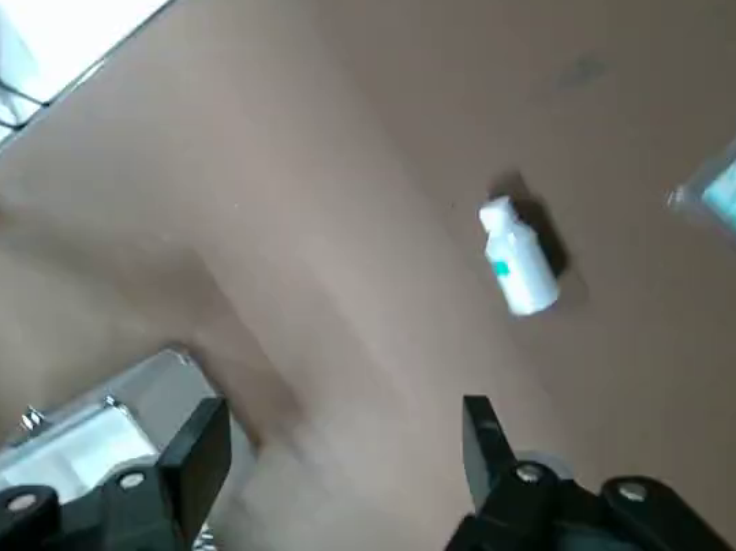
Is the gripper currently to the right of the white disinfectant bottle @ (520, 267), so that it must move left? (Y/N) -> N
